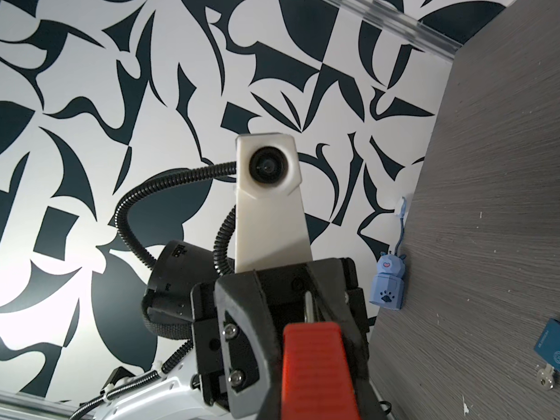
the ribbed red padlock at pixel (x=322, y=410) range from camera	2.8 inches
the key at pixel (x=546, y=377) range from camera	9.8 inches
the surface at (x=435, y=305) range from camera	18.1 inches
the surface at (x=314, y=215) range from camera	28.8 inches
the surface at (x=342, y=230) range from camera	28.9 inches
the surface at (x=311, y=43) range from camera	29.0 inches
